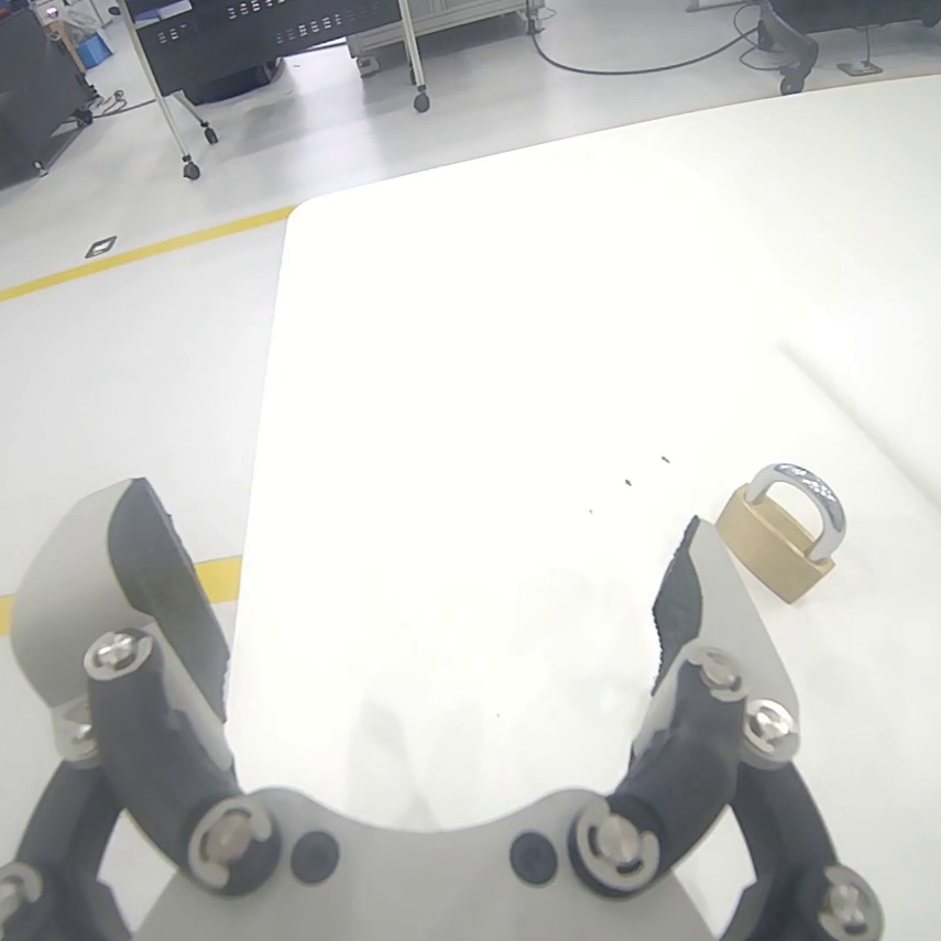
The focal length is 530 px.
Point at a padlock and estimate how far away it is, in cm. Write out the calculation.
Position in the image: (758, 532)
Opposite edges: (747, 484), (829, 572)
Size in the image = sqrt((829 - 747)**2 + (572 - 484)**2) = 120 px
Real size ~ 4.4 cm
Distance from the camera = focal length * real size / size in the image = 530 * 4.4 / 120 = 19.4 cm
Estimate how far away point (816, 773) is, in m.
0.183
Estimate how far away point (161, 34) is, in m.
1.982
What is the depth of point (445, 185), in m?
0.440
